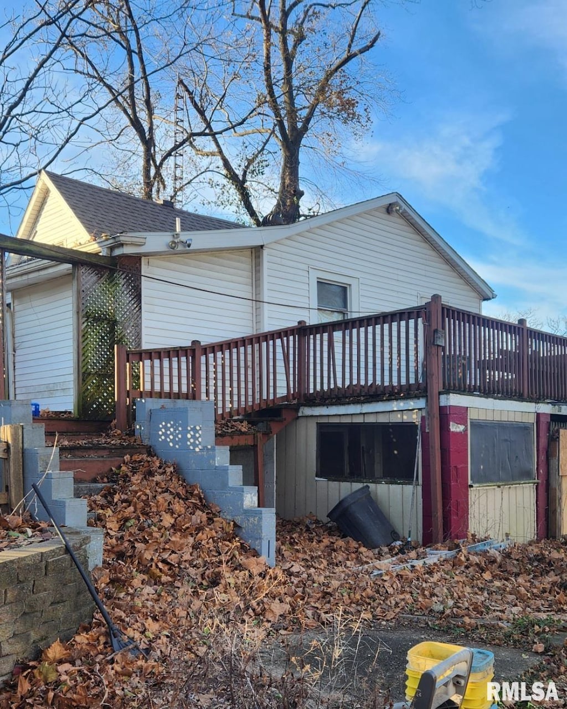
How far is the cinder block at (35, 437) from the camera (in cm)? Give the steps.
Edges: (33, 423), (33, 448)
Physical size ~ 24.8 cm
Size in pixels = 448 - 423 = 25 px
Focal length ~ 680 px
Depth = focal length * physical size / size in pixels = 680 * 24.8 / 25 = 674.6 cm
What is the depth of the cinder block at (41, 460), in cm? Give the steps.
Edges: (23, 462), (59, 462)
Physical size ~ 34.7 cm
Size in pixels = 59 - 23 = 36 px
Depth = focal length * physical size / size in pixels = 680 * 34.7 / 36 = 655.4 cm
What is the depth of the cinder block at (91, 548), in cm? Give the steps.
Edges: (87, 526), (99, 567)
Physical size ~ 37.9 cm
Size in pixels = sqrt((99 - 87)**2 + (567 - 526)**2) = 43 px
Depth = focal length * physical size / size in pixels = 680 * 37.9 / 43 = 599.3 cm
